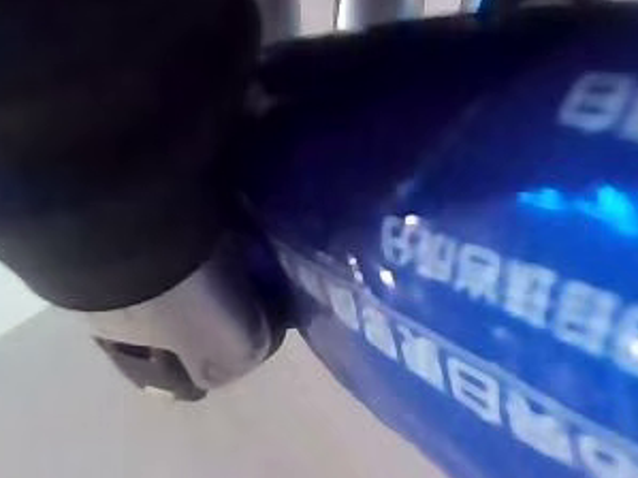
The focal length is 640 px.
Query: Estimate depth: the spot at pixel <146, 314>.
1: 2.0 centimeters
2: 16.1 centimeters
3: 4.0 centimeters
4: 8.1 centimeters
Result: 4: 8.1 centimeters
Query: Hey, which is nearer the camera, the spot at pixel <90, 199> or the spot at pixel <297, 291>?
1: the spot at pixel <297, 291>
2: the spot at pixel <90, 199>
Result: 2: the spot at pixel <90, 199>
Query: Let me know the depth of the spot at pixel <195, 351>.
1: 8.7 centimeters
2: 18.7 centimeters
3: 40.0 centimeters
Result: 1: 8.7 centimeters
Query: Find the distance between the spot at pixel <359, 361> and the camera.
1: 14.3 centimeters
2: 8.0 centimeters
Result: 2: 8.0 centimeters
